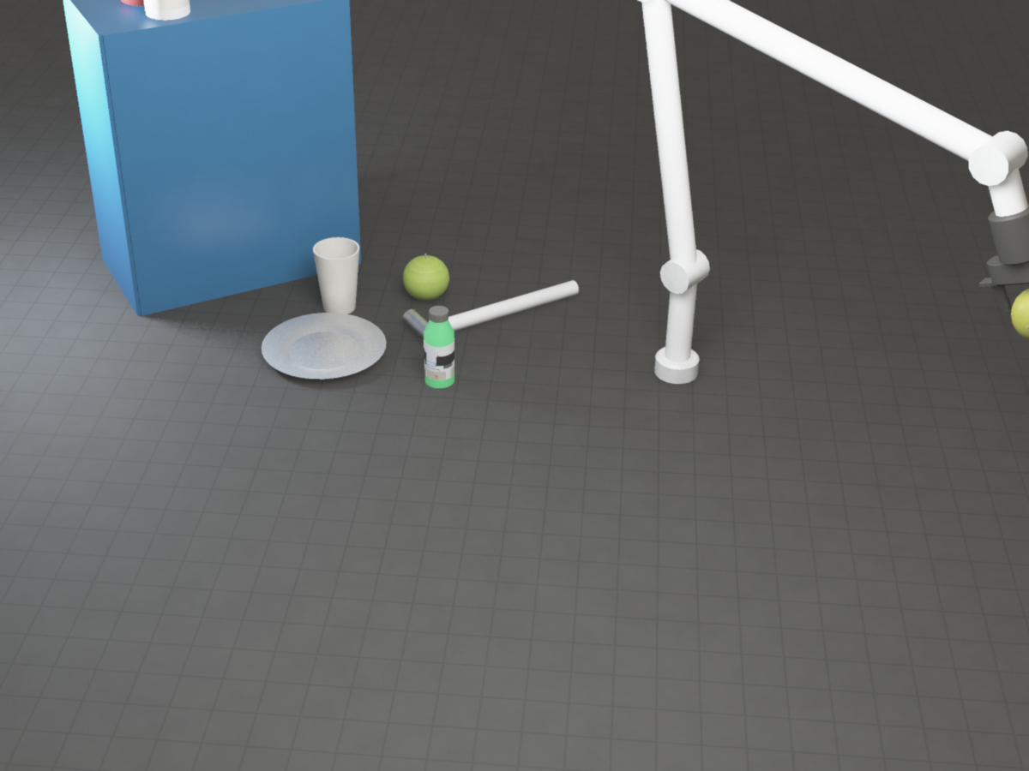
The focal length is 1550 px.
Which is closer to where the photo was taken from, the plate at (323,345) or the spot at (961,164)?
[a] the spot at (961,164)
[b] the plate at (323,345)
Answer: [b]
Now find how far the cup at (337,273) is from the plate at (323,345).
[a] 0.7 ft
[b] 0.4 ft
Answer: [b]
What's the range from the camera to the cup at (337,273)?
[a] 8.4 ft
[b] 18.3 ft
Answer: [a]
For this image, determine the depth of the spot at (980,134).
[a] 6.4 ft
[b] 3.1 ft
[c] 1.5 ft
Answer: [a]
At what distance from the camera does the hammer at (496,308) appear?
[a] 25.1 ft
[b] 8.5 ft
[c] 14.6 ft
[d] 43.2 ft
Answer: [b]
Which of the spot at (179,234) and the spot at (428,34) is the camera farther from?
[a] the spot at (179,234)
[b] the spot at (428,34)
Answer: [b]
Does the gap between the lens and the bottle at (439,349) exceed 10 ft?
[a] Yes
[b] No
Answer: [b]
